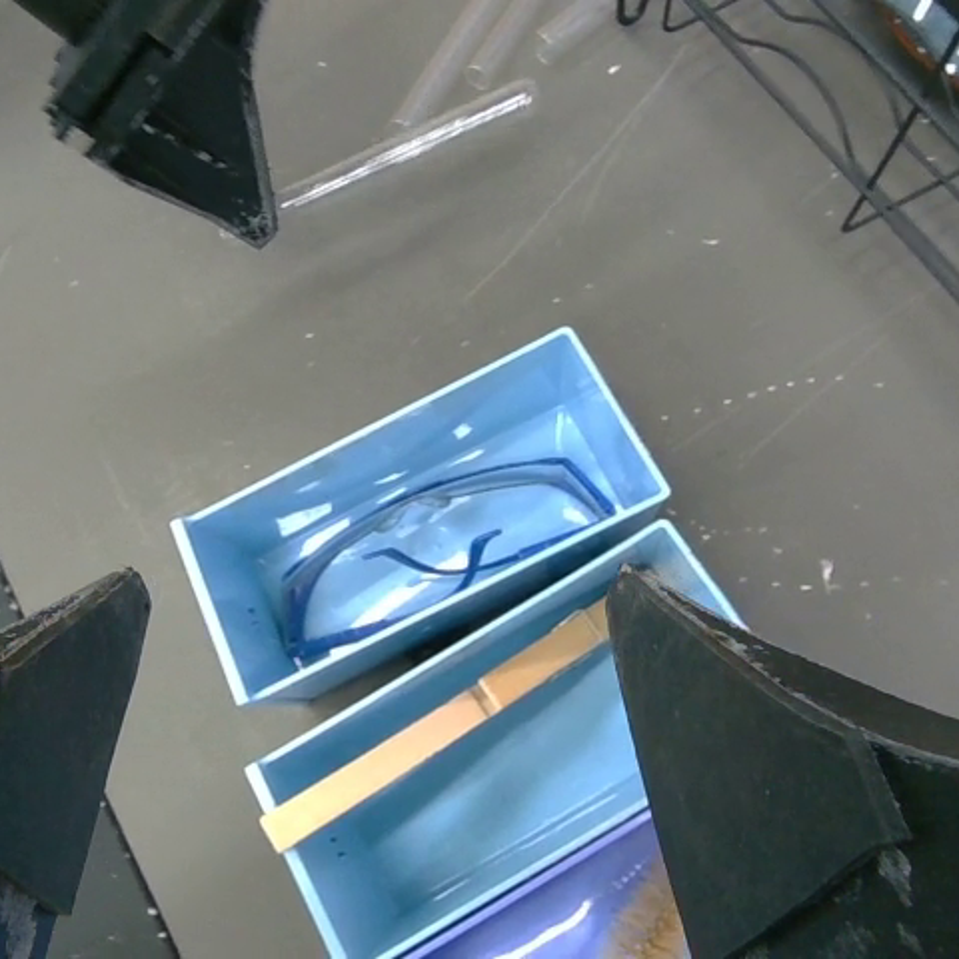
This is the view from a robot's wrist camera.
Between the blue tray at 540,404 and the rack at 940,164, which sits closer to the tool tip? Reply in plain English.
closer: the blue tray
